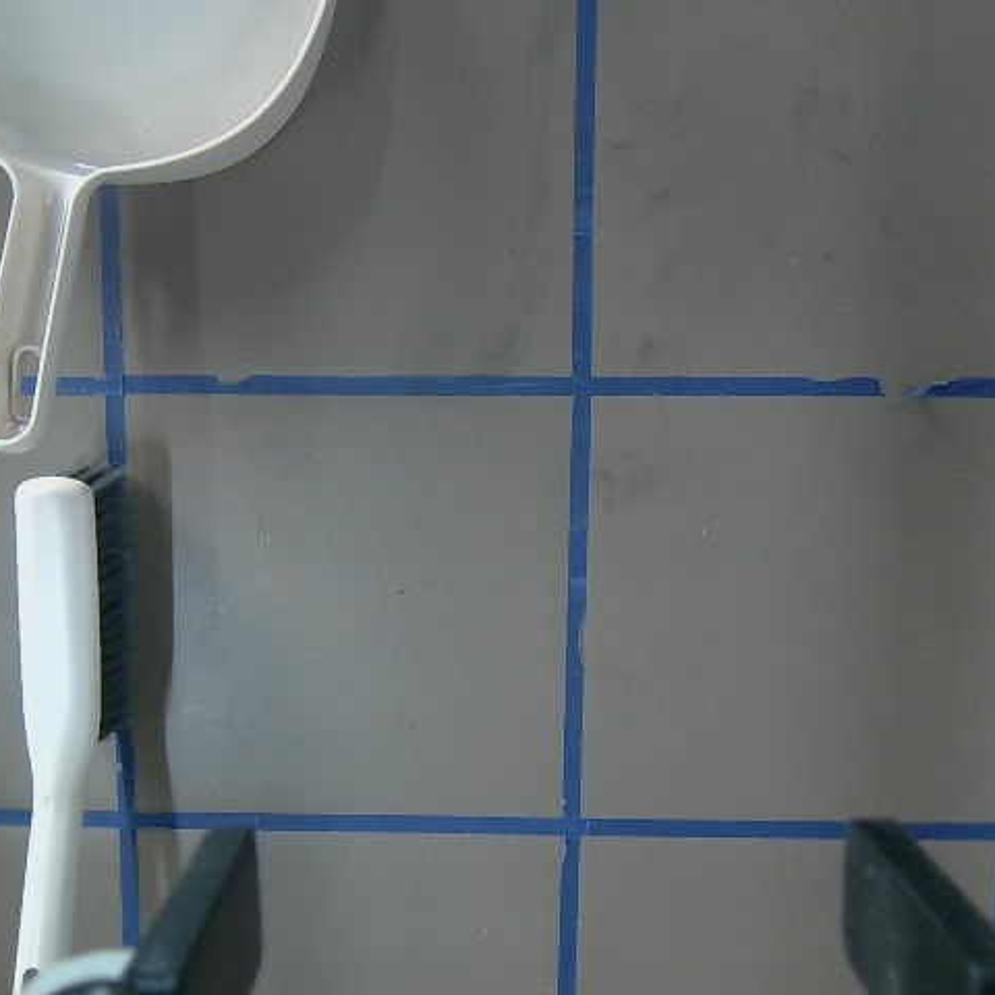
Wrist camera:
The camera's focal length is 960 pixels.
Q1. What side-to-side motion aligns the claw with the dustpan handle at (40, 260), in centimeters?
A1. left: 21.7cm

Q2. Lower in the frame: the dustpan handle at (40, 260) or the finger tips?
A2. the finger tips

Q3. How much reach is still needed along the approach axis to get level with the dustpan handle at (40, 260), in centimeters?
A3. 30.4cm

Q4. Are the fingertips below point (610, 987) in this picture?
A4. no

